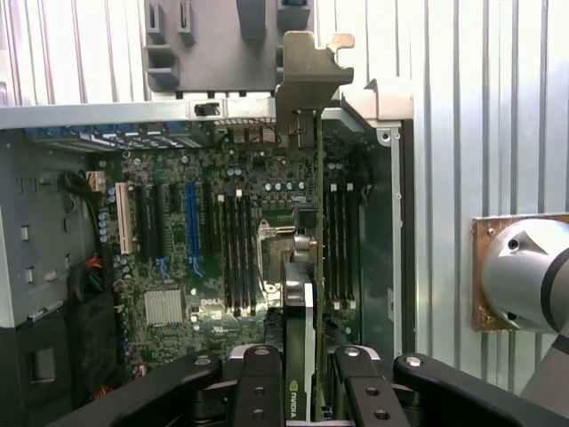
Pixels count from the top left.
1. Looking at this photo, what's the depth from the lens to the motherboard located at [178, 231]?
Approximately 43.5 cm.
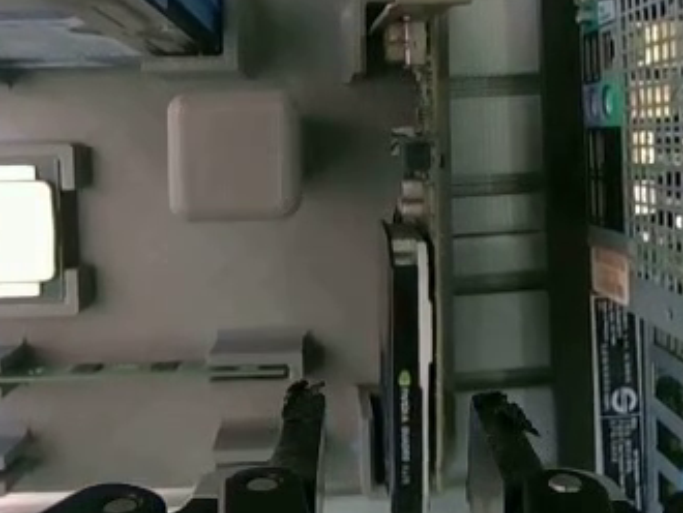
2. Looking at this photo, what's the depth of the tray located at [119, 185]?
Approximately 32.0 cm.
